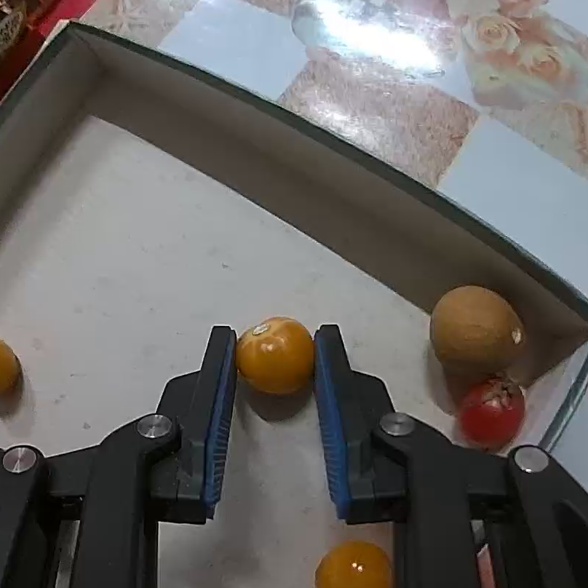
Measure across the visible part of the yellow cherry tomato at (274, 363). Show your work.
Actual span ≈ 2.1 cm
Edges: (274, 317), (274, 394)
Apparent span = 394 − 317 = 77 px
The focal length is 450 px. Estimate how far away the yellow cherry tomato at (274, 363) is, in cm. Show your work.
Distance from the camera = focal length × actual span / apparent span = 450 × 2.1 / 77 = 12.3 cm
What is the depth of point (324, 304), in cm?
13.5
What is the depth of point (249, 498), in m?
0.12
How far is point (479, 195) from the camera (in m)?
0.14
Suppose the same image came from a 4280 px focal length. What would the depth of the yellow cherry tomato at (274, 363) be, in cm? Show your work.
Distance from the camera = focal length × actual span / apparent span = 4280 × 2.1 / 77 = 116.7 cm
